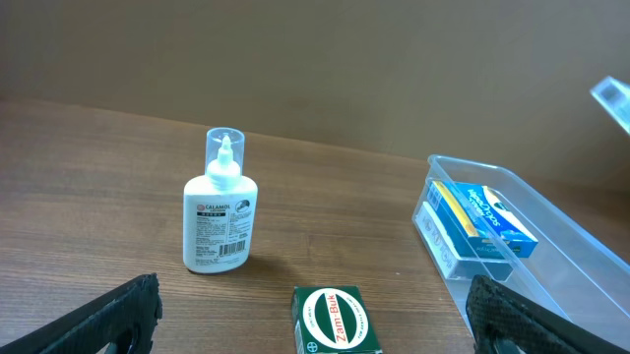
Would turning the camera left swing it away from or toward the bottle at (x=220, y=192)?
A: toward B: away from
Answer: A
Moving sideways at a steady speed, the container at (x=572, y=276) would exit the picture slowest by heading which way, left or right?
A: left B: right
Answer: A
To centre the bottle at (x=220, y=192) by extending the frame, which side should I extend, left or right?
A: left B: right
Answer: A
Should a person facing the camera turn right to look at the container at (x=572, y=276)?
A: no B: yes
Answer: A
